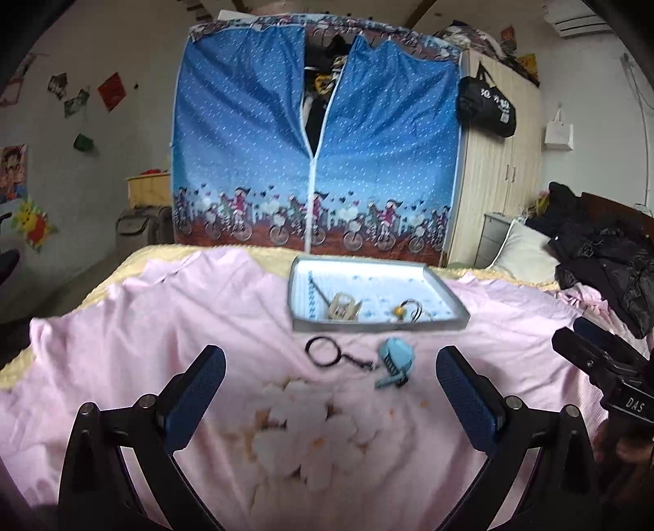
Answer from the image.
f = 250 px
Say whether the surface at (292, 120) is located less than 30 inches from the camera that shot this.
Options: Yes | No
No
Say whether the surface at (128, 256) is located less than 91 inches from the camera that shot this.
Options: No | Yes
Yes
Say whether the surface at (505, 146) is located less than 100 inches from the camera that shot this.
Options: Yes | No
Yes
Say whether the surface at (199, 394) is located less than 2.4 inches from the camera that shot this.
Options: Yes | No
No
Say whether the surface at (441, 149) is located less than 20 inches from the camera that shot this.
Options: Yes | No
No
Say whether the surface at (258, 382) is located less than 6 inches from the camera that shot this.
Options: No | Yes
No
